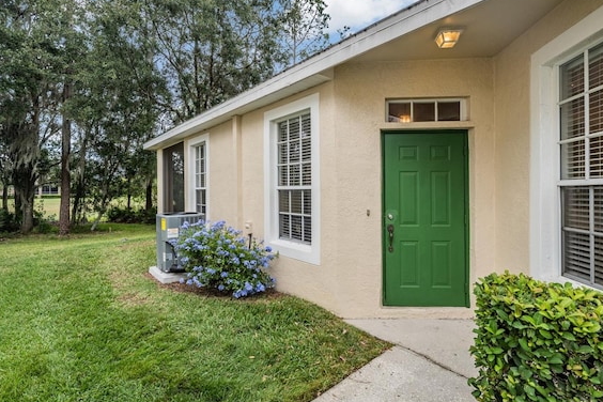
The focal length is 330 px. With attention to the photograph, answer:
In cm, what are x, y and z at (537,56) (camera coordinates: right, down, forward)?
(209, -129, 289)

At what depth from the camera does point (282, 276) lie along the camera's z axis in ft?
15.2

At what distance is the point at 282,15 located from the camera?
1402cm

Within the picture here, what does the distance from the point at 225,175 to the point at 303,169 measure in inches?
77.6

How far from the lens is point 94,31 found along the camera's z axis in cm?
1111

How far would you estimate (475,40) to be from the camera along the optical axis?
3.17 metres

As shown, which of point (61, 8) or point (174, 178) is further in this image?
point (61, 8)

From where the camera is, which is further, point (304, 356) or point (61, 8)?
point (61, 8)

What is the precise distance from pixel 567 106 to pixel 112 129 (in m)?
13.1

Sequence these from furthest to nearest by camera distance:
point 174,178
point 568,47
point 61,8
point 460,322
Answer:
point 61,8, point 174,178, point 460,322, point 568,47

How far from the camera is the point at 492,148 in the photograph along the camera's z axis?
3619 mm

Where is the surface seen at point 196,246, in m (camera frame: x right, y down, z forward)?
(-1.42, 0.61, 4.51)

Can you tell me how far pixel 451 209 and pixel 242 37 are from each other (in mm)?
12259

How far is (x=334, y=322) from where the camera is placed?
3575 millimetres

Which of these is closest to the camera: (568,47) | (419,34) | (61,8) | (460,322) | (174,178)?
(568,47)

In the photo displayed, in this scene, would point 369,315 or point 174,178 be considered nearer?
point 369,315

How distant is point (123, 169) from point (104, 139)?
64.8 inches

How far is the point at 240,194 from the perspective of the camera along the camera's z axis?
5396 millimetres

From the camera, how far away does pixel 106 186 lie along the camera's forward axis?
13.5m

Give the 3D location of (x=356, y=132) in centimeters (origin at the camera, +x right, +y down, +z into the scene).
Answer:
(63, -78, 374)

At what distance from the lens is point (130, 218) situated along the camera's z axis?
1681 cm

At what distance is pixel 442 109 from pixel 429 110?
14 centimetres

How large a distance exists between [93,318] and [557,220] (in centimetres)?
475
